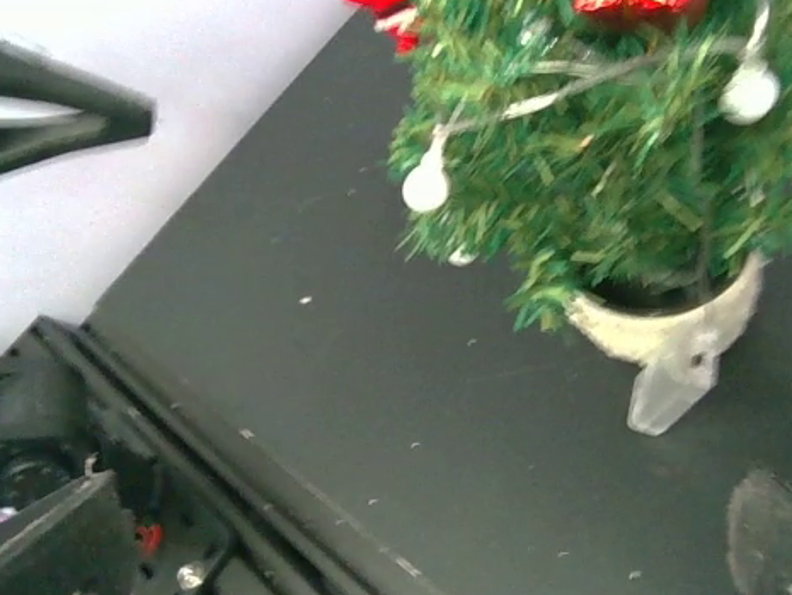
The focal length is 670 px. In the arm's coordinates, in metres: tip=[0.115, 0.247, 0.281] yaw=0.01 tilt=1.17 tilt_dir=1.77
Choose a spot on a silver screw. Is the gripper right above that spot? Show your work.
Silver screw: at (189, 577)
Going straight down, the gripper lands: below the picture
Error right in the picture ≈ -0.276 m
Error up in the picture ≈ 0.080 m
Picture right, in the arm's axes = (cos(yaw), sin(yaw)) = (cos(0.01), sin(0.01)) = (1.000, 0.010)
Picture up, in the arm's axes = (-sin(yaw), cos(yaw)) = (-0.010, 1.000)
Move = error right · picture right + error up · picture up = -0.276 · (1.000, 0.010) + 0.080 · (-0.010, 1.000) = (-0.277, 0.077) m
New position = tip + move = (0.115, 0.247) + (-0.277, 0.077) = (-0.162, 0.324) m
Length of the move = √((-0.277)² + 0.077²) = 0.288 m
Lined up (within 0.02 m)? 0.288 ≥ 0.02, so no
